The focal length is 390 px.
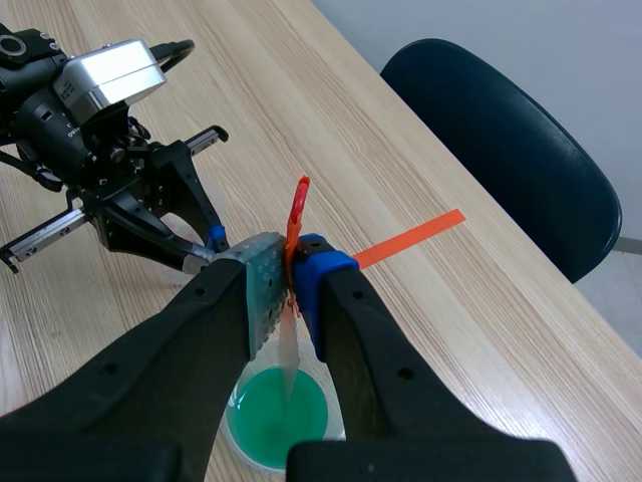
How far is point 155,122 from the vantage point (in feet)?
1.68

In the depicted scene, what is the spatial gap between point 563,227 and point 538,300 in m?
0.11

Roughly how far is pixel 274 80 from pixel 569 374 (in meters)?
0.54

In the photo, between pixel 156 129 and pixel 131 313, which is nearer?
pixel 131 313

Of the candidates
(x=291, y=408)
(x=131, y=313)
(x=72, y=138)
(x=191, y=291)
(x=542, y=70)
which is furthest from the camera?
(x=542, y=70)

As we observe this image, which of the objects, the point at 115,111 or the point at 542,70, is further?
the point at 542,70

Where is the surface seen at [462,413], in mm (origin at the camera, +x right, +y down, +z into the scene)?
(20, 25, 57)

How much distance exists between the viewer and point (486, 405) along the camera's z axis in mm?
387

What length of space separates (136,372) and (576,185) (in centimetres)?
55.7

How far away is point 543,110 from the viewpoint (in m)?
0.53

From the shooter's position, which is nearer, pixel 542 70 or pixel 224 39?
pixel 224 39

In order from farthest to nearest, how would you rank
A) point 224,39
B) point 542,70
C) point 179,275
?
point 542,70 → point 224,39 → point 179,275

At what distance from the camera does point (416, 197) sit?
1.680 feet

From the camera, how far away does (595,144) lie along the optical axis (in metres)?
1.05

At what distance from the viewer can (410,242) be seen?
18.60 inches

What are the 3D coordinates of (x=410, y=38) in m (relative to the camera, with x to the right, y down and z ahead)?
(0.183, -0.436, 0.849)

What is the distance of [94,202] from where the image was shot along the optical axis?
0.743 ft

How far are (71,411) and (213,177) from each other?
449 millimetres

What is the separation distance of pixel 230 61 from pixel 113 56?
429mm

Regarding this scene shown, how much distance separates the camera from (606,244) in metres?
0.46

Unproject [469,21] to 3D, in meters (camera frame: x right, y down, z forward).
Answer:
(0.299, -0.453, 0.810)

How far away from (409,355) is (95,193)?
0.23m

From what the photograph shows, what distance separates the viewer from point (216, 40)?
0.62 meters
